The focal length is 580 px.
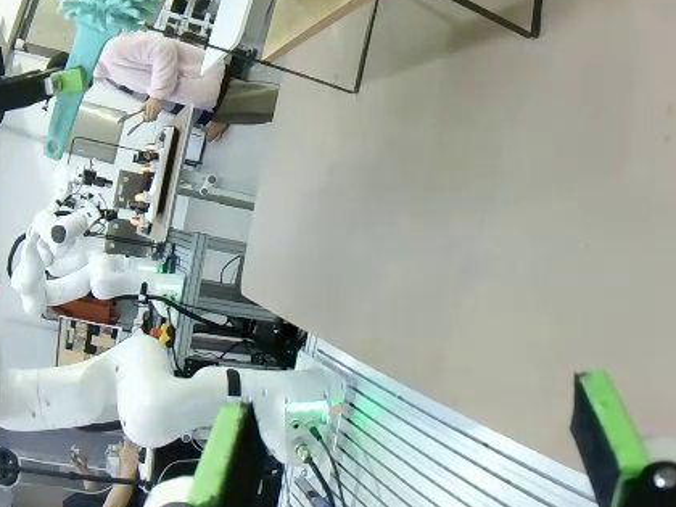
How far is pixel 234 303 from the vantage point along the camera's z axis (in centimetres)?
253.4

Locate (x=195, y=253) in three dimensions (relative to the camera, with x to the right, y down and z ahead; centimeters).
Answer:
(-61.0, 0.4, 243.3)

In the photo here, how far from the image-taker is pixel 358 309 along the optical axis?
0.762 metres

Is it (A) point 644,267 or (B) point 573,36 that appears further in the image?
(B) point 573,36

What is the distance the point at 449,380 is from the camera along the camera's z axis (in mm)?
566

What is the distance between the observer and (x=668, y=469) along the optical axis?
0.293 ft

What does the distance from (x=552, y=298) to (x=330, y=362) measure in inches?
28.15

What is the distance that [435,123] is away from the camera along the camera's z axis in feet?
2.177

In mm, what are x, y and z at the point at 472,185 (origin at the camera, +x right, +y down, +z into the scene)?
(138, -69, 582)

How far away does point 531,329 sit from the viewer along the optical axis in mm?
477

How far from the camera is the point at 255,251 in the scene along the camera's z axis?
3.940 ft

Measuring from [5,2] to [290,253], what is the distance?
18.252 feet

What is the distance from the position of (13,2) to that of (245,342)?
4.521 m

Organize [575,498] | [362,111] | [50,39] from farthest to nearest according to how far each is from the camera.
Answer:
[50,39] > [362,111] > [575,498]

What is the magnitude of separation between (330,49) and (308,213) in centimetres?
31.0

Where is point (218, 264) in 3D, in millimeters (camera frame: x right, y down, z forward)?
(-680, 67, 3240)

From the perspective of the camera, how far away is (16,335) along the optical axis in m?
5.657

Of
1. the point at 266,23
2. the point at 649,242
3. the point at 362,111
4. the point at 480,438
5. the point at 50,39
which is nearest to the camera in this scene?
the point at 649,242

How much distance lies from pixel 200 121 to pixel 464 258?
2.026m

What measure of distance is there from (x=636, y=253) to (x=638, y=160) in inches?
2.87

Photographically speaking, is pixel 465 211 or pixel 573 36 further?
pixel 465 211

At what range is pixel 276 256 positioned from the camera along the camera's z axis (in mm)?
1080

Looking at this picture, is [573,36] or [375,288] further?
[375,288]
